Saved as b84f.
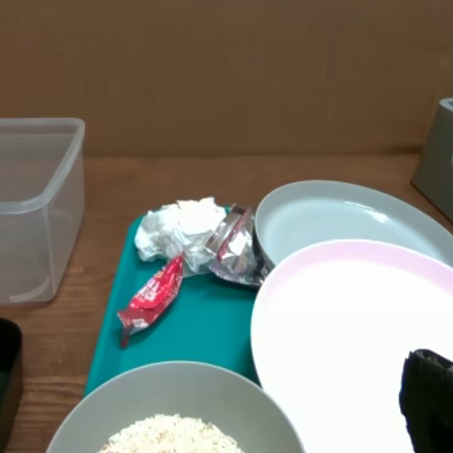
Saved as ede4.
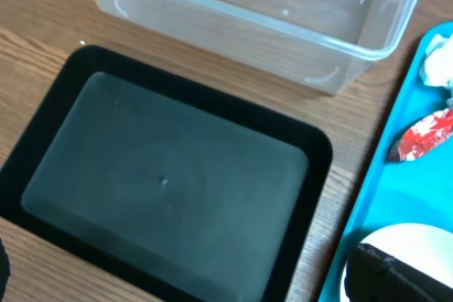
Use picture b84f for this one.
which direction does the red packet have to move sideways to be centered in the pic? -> right
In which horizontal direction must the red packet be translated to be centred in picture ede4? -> left
